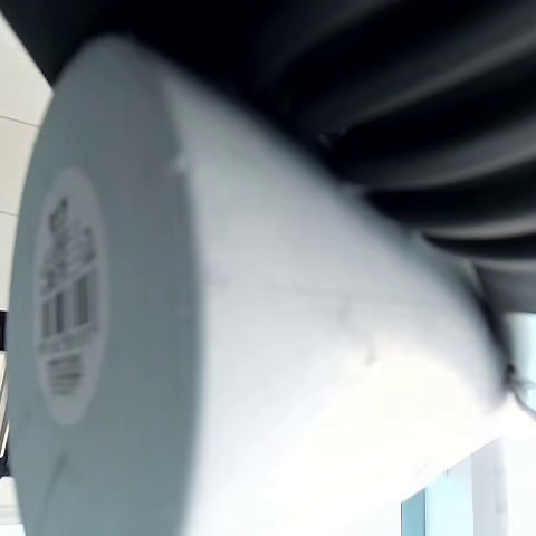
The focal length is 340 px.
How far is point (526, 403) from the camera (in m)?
0.078
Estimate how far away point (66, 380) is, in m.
0.067
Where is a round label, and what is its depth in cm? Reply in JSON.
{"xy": [70, 246], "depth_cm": 6.6}
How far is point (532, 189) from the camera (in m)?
0.049
